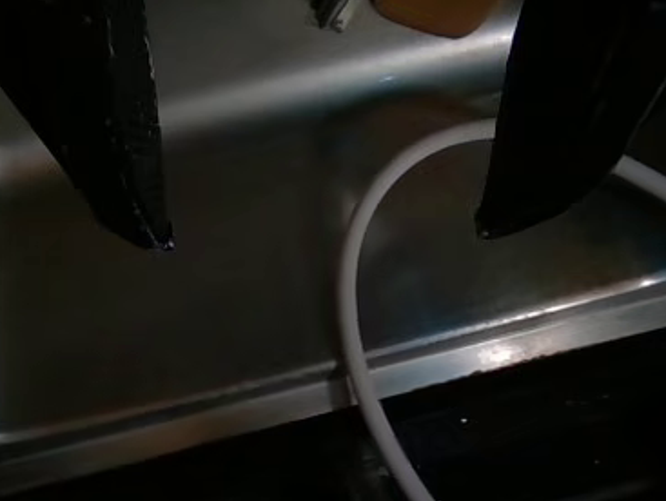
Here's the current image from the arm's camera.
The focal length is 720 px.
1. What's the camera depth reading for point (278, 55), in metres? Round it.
0.45 meters.
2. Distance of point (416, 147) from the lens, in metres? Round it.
0.41 meters.
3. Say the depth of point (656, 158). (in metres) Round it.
0.42 meters.
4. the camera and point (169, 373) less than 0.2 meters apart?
No.
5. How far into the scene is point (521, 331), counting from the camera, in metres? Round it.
0.40 meters.
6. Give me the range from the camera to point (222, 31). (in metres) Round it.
0.43 meters.
